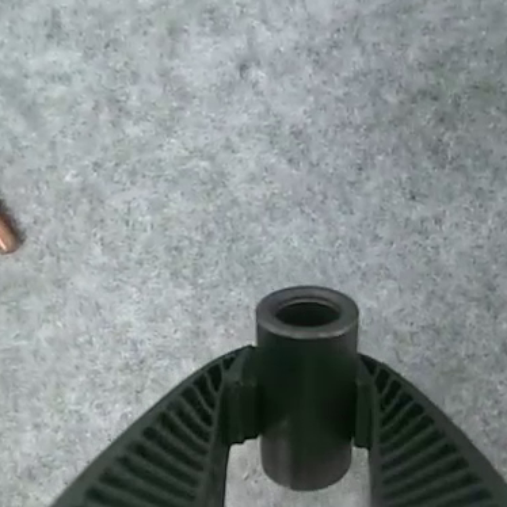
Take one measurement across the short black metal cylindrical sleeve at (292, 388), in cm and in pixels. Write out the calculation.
True size ≈ 1.9 cm
Opposite edges: (258, 388), (354, 388)
Apparent size = 354 - 258 = 96 px
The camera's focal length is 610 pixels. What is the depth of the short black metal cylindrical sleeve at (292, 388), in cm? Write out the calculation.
Depth = focal length * true size / apparent size = 610 * 1.9 / 96 = 12.1 cm
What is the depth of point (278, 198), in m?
0.238
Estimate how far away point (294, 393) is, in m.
0.119
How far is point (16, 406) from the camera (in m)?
0.252
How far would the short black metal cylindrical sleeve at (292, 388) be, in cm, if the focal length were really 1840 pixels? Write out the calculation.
Depth = focal length * true size / apparent size = 1840 * 1.9 / 96 = 36.4 cm
